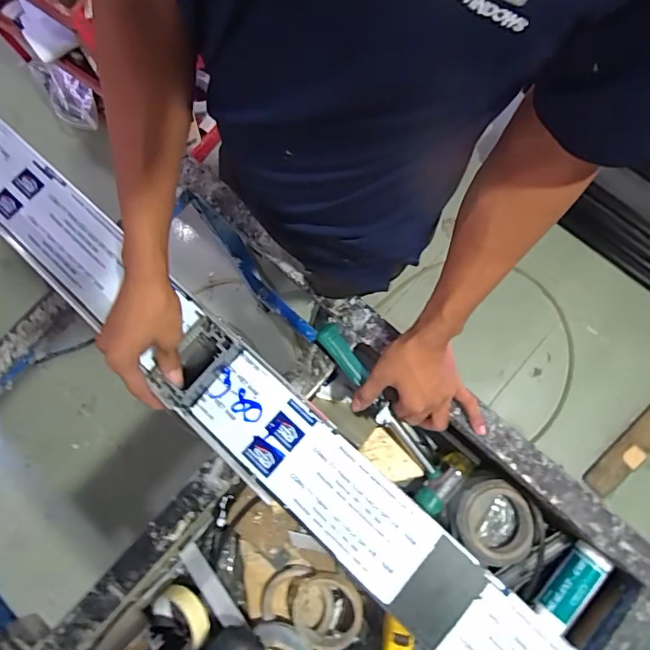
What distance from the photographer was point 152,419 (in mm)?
1410

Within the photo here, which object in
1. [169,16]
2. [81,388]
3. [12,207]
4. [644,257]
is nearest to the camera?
[169,16]

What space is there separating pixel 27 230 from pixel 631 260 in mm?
1500

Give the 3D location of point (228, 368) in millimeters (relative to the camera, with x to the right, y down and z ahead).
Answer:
(-120, 53, 586)

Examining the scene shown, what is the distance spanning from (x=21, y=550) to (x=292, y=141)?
1516mm

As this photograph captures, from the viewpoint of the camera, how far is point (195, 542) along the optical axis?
0.67 metres

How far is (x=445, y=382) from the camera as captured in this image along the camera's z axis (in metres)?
0.58

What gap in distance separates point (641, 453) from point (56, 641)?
1.39 m

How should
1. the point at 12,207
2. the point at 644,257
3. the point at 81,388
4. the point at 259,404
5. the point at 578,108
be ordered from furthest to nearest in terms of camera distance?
the point at 81,388 → the point at 644,257 → the point at 12,207 → the point at 259,404 → the point at 578,108

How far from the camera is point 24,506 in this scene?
137.8 cm

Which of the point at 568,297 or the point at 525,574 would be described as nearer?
the point at 525,574

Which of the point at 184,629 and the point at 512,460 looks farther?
the point at 184,629

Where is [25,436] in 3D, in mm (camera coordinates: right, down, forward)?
(-905, 334, 1421)

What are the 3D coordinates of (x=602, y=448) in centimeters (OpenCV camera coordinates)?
(76.2, 34.0, 133.3)

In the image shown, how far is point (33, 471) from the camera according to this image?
1.41 m

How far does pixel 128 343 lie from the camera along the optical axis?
0.49 meters

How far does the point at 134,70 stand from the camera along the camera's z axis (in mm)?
393

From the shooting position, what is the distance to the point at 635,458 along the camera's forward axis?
4.304ft

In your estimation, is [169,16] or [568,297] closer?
[169,16]

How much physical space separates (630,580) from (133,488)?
117.2 centimetres

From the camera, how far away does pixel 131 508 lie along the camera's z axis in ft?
4.27

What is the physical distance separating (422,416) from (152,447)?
101.3 centimetres

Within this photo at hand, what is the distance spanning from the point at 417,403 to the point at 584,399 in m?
1.01
